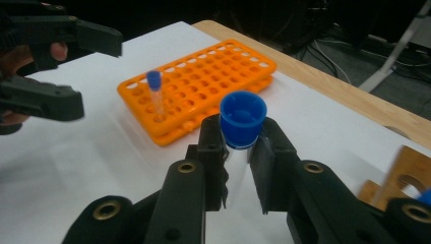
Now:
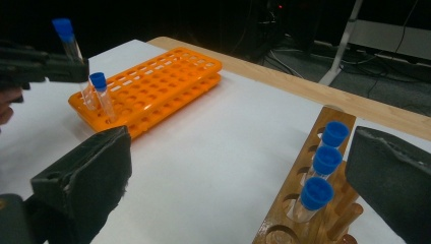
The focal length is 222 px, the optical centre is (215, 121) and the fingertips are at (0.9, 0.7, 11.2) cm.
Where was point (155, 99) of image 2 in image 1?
[205, 99]
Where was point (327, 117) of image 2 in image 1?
[409, 161]
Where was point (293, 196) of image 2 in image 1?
out of view
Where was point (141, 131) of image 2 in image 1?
[186, 131]
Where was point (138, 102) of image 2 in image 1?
[187, 100]
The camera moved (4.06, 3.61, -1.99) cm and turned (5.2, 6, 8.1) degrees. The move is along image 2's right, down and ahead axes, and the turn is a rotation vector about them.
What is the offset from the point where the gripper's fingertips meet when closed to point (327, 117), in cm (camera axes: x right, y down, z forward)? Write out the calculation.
Match in image 1: (409, 161)
Lens distortion: small
Corrected for the turn = (409, 161) rotated by (-5.2, -6, -8.1) degrees = (378, 153)
Parallax in x = 378 - 327 = 51 px
Pixels from centre = 378 - 215 = 163 px
Depth = (focal length * move right - pixels from centre * move ahead) / parallax = (222 * 4.06 - 163 * (-1.99)) / 51 = (901.32 - (-324.37)) / 51 = 1225.69 / 51 = 24.0 cm
Right of the camera ≈ 12.3 cm
Down from the camera ≈ -0.5 cm
From the fingertips = (right, down, depth) - fingertips = (12.3, -0.5, 24.0) - (0.9, 0.7, 11.2) = (11.4, -1.2, 12.8) cm
Would closing now pinch that exact spot? no
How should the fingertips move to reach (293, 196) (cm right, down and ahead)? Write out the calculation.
Match in image 1: out of view, so can't triangulate
Estimated depth ≈ 17.4 cm
Right of the camera = (x - centre x) * depth / focal length = (293 - 215) * 17.4 / 222 = 6.1 cm
Down from the camera = (y - centre y) * depth / focal length = (196 - 121) * 17.4 / 222 = 5.9 cm
From the fingertips = (right, down, depth) - fingertips = (6.1, 5.9, 17.4) - (0.9, 0.7, 11.2) = (5.2, 5.2, 6.2) cm
Would closing now pinch that exact spot? no
